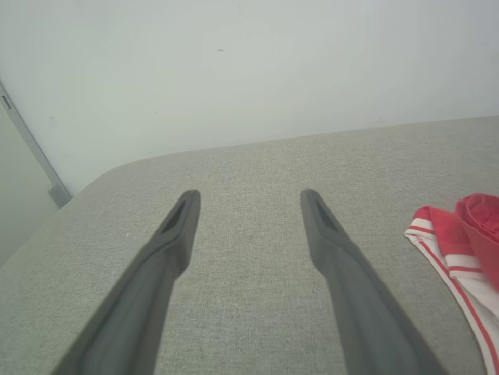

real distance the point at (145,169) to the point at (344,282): 47.9 cm
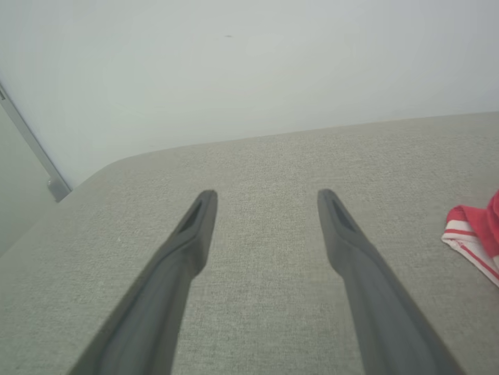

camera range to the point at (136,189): 39.4 cm
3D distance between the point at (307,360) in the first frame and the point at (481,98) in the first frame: 74.8 cm
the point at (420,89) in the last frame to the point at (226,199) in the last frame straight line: 54.2 cm
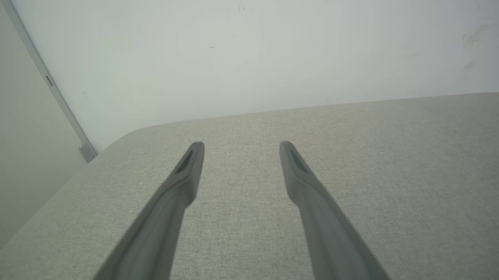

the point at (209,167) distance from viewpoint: 31.5 cm
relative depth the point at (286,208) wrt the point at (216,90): -44.2 cm
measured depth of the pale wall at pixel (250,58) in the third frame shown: 61.7 cm
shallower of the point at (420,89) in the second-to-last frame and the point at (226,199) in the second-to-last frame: The point at (226,199) in the second-to-last frame
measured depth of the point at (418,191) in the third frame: 22.4 cm
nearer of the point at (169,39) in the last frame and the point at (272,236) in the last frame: The point at (272,236) in the last frame
